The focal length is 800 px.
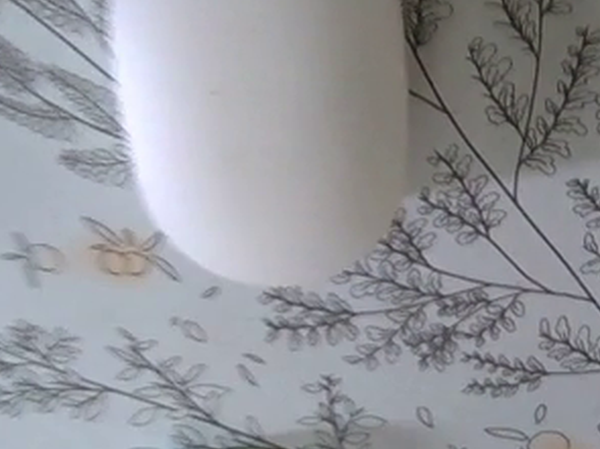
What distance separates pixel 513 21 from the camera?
0.417ft

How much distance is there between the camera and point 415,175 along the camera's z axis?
0.460 feet

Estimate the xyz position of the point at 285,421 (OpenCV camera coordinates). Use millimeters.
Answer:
(-3, 41, 167)

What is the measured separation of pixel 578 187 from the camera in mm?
139

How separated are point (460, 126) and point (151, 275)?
0.064m

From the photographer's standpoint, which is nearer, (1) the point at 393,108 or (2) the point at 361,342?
(1) the point at 393,108

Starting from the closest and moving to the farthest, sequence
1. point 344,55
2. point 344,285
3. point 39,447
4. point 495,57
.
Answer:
point 344,55 < point 495,57 < point 344,285 < point 39,447

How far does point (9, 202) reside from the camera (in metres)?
0.149

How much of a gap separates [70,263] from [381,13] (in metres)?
0.081

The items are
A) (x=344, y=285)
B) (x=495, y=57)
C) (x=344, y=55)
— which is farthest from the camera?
(x=344, y=285)

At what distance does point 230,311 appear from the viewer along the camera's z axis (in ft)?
0.511

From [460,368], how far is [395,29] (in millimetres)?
78

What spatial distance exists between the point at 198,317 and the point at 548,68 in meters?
0.080

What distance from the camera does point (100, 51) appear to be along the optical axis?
13.5 cm

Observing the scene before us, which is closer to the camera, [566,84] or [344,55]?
[344,55]

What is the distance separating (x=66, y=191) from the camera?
0.484 feet

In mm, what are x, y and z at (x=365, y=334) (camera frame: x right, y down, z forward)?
(13, 21, 156)

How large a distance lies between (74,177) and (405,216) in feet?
0.195

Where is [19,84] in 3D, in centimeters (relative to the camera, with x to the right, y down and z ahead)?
(-4.7, -2.4, 13.9)

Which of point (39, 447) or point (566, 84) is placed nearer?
point (566, 84)

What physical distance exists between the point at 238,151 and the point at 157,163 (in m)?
0.012

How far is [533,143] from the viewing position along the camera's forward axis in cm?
13.6

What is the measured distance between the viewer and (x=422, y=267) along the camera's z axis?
0.148m
